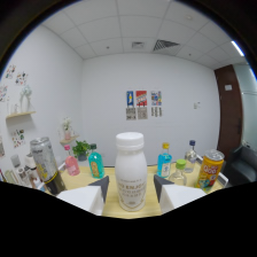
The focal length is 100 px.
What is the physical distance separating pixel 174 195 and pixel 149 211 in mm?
124

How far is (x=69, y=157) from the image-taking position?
0.26 m

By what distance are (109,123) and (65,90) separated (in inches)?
41.75

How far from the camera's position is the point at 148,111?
6.294 feet

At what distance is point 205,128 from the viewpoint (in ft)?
6.43

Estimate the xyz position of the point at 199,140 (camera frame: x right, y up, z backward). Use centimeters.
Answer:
(173.6, -28.0, -201.3)

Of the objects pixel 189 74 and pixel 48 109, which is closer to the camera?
pixel 48 109

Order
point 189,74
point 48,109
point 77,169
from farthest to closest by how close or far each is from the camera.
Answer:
point 189,74, point 48,109, point 77,169

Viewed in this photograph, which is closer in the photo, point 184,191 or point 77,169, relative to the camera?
point 184,191

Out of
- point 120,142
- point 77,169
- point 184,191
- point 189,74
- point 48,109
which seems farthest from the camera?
point 189,74

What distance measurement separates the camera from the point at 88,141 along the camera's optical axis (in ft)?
6.72

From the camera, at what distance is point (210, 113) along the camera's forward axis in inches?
74.41

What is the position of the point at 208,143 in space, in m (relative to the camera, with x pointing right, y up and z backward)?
(2.145, -0.399, -2.035)

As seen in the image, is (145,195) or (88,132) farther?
(88,132)

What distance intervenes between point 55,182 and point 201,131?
265.7cm

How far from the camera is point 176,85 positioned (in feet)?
5.95

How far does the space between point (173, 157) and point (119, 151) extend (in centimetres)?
231.8

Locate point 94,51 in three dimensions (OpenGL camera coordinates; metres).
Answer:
(-0.701, 1.596, -1.513)

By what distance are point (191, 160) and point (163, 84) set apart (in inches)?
76.89

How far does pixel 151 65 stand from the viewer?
1.76m

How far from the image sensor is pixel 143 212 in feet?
0.45

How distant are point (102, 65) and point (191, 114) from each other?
2190 millimetres

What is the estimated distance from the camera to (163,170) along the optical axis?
239 mm
